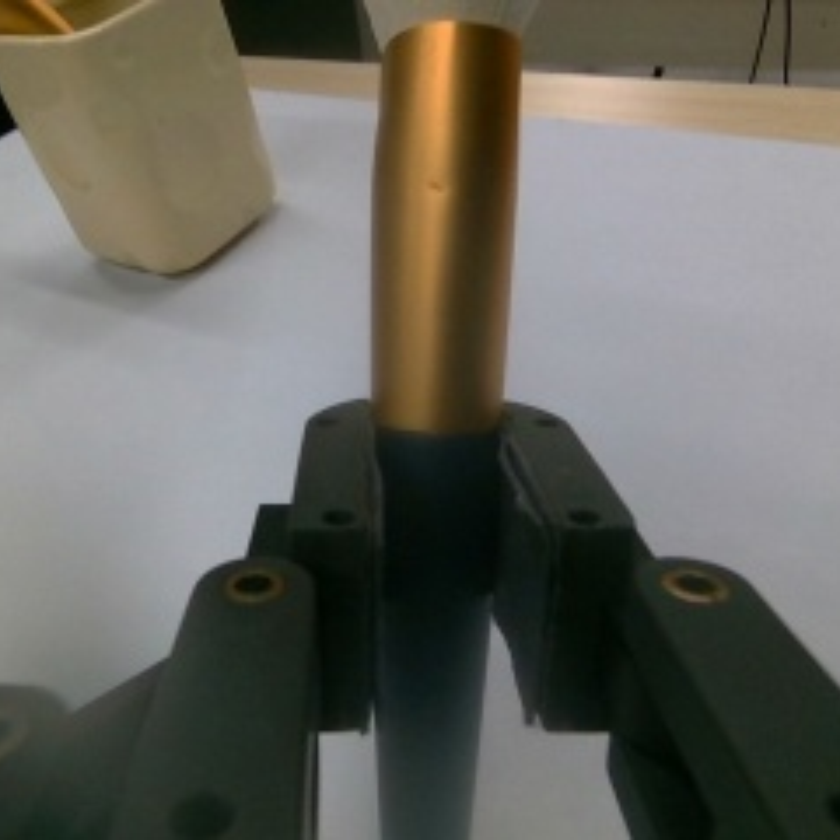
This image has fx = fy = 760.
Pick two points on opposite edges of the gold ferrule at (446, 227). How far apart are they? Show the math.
True span ≈ 1.5 cm
Endpoints: (371, 223), (511, 231)
Apparent span = √((511 - 371)² + (231 - 223)²) = 140 px
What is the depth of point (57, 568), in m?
0.23
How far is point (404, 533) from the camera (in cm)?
8.3
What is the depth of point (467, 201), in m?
0.08
